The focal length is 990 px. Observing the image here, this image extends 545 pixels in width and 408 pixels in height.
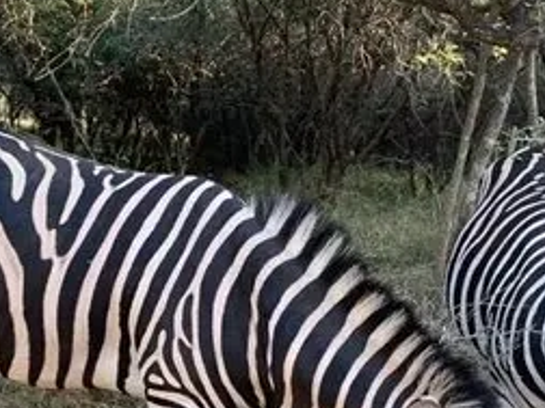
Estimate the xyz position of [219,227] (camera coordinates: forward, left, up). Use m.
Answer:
(3.41, 0.18, -0.08)

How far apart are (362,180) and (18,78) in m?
4.04

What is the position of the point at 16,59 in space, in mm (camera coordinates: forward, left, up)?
(10741, 2754, 1547)

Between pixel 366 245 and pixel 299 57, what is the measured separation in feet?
10.4

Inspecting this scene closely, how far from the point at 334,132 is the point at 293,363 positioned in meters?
7.67

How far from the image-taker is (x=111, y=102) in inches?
460

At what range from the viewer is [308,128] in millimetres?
10828

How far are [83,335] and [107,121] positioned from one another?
8490 mm

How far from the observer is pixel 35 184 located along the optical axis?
3563 mm

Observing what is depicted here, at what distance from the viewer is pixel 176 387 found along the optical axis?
3.23 metres

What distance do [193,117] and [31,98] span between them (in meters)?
1.92

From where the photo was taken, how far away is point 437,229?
8808 mm

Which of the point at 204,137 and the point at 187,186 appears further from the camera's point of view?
the point at 204,137

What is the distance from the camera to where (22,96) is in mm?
11728

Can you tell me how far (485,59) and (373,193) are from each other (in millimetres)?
5075

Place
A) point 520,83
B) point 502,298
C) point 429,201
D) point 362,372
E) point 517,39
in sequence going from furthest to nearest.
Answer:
point 429,201 > point 520,83 > point 517,39 > point 502,298 > point 362,372

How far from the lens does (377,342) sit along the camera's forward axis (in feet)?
10.4

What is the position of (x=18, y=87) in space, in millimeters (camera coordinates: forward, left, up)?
(11523, 2936, 1341)

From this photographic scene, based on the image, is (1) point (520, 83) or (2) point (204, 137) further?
(2) point (204, 137)

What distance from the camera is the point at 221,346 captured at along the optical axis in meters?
3.20

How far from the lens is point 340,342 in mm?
3150

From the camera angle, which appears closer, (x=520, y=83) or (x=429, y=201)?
(x=520, y=83)

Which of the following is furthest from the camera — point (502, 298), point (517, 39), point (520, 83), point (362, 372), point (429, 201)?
point (429, 201)
